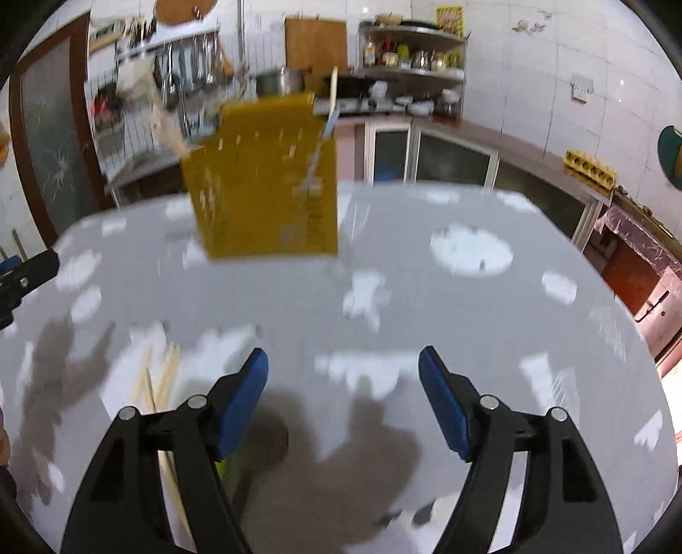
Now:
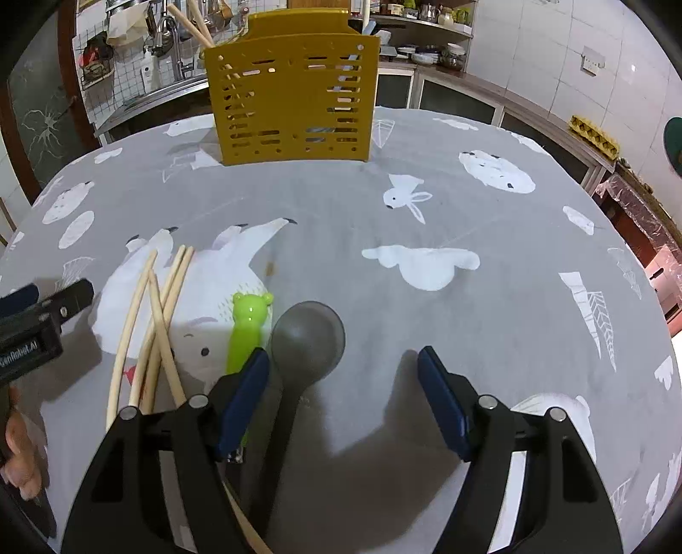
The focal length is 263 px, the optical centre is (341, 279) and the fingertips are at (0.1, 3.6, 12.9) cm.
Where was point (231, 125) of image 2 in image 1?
[211, 226]
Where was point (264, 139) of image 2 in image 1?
[240, 239]
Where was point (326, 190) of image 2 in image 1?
[293, 297]
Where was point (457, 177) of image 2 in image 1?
[423, 271]
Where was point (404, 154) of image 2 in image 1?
[374, 244]
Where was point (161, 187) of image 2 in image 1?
[157, 277]
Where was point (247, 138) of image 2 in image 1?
[226, 238]
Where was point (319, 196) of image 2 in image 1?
[286, 303]
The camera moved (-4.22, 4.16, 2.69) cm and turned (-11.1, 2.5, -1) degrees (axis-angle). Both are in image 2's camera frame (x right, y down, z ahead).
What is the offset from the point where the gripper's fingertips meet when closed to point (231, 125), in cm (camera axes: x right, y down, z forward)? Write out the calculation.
In image 1: (211, 226)
Lens distortion: too large to triangulate
Estimated depth ≈ 20.4 cm
Right of the camera ≈ -10.6 cm
Down from the camera ≈ -14.8 cm
From the fingertips = (right, down, depth) − fingertips = (-10.6, -14.8, 20.4) − (0.1, 3.6, 12.9) = (-10.7, -18.4, 7.5) cm
If I closed now, would that point be between the fingertips? no
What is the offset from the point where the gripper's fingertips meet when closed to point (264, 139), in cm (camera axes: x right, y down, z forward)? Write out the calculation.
In image 1: (240, 239)
Lens distortion: too large to triangulate
Estimated depth ≈ 22.0 cm
Right of the camera ≈ -7.5 cm
Down from the camera ≈ -13.5 cm
From the fingertips = (right, down, depth) − fingertips = (-7.5, -13.5, 22.0) − (0.1, 3.6, 12.9) = (-7.6, -17.1, 9.1) cm
If I closed now, would that point be between the fingertips? no
